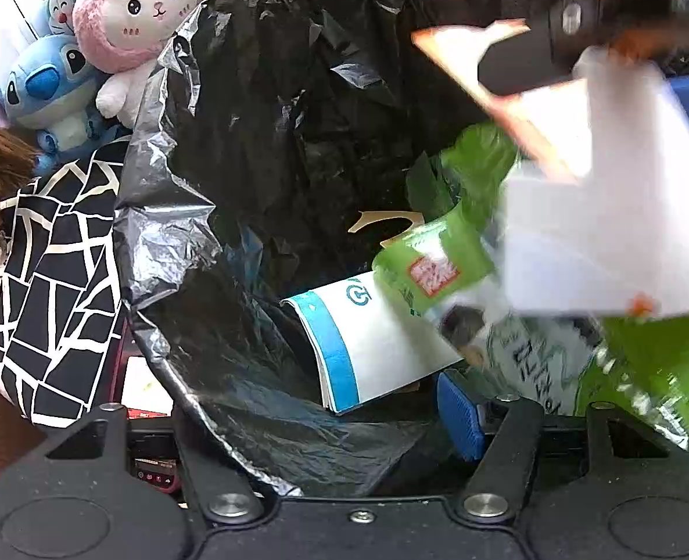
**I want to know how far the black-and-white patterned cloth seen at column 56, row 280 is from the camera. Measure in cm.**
40.7

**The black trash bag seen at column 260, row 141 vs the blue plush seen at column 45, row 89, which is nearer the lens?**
black trash bag

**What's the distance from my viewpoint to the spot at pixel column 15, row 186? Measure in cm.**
41.3

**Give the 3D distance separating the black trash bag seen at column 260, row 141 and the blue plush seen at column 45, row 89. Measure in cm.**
41.3

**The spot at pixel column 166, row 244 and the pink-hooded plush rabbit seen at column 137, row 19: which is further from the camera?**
pink-hooded plush rabbit seen at column 137, row 19

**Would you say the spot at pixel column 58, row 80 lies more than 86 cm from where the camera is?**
no

